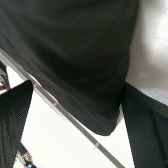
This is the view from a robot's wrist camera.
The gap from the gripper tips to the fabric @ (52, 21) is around 6cm.
